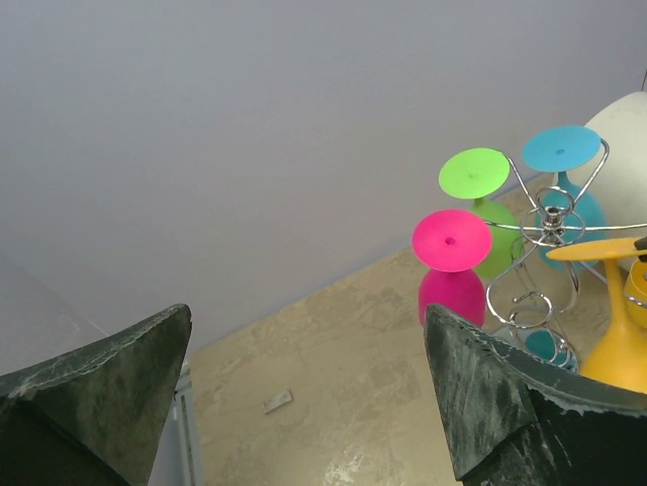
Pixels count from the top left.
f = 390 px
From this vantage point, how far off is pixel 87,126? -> 51.3 centimetres
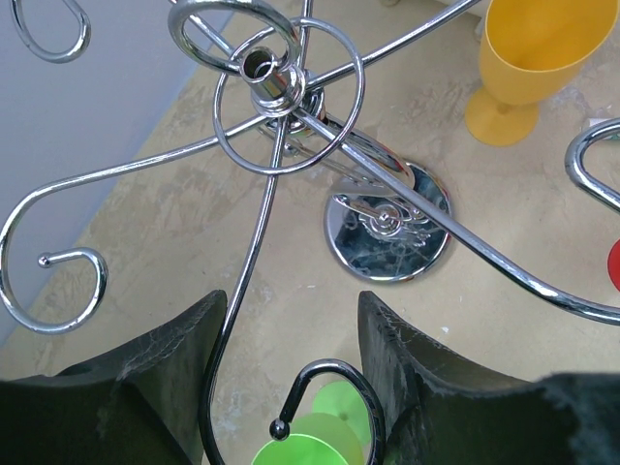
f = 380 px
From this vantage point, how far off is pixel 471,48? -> 43.3 centimetres
